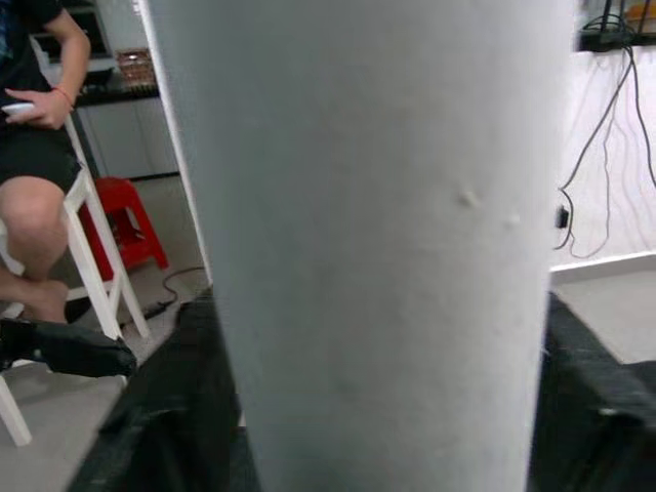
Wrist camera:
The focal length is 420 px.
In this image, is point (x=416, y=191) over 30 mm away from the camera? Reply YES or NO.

YES

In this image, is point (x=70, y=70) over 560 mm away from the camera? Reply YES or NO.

YES

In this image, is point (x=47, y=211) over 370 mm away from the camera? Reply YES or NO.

YES

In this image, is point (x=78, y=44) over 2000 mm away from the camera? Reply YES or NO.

NO

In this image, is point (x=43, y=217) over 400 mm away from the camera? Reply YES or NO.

YES

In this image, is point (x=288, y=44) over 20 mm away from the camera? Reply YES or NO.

YES

